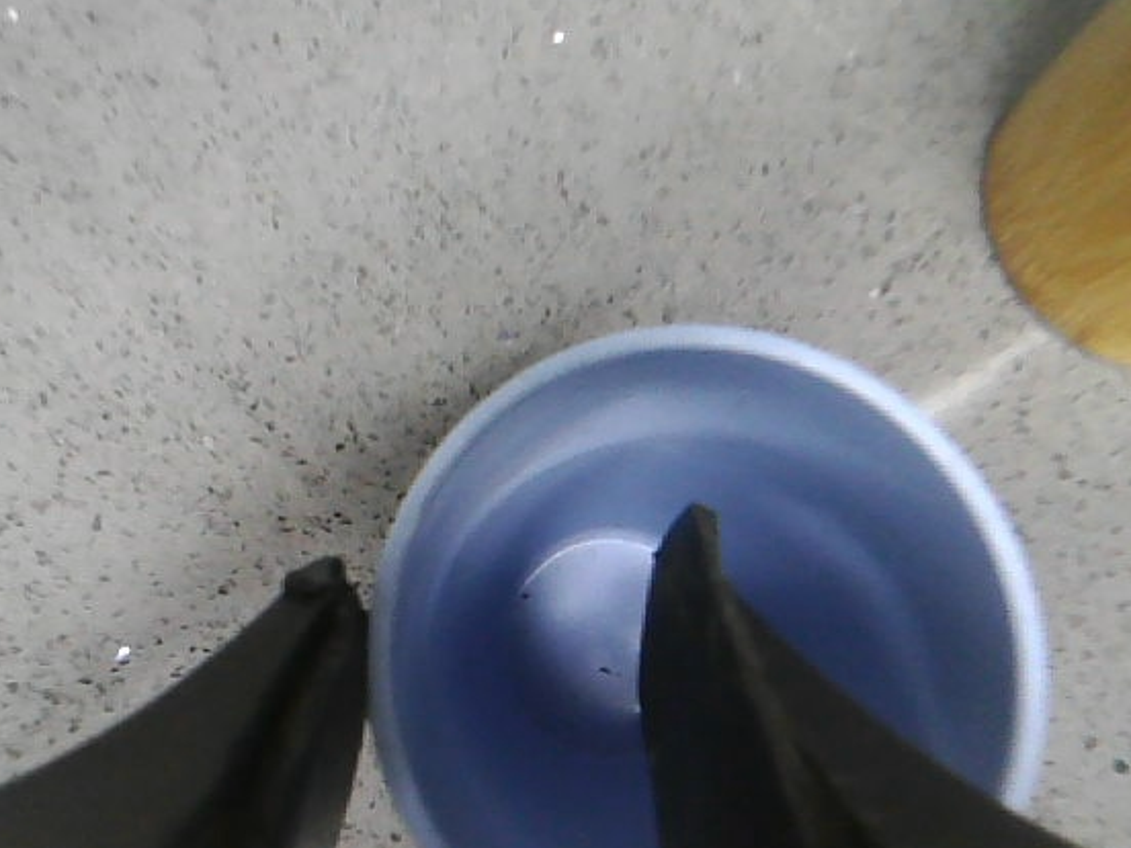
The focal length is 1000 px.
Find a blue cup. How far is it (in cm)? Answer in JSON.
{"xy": [867, 539], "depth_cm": 13.9}
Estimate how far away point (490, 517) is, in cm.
15.7
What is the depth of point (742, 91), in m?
0.247
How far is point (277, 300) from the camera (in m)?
0.236
